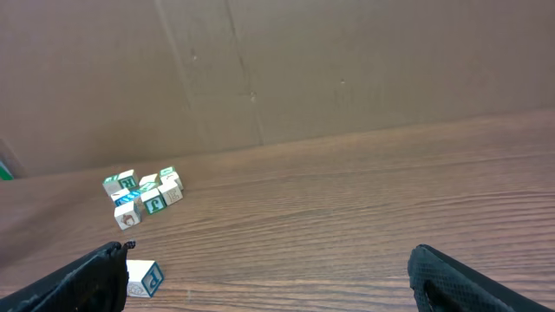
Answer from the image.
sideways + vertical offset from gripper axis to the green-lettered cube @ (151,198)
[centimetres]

21.4 centimetres to the left / 19.5 centimetres down

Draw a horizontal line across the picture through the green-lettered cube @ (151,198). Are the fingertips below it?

yes

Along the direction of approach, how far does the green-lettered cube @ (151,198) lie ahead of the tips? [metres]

0.333 metres

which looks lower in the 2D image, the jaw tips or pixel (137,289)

pixel (137,289)

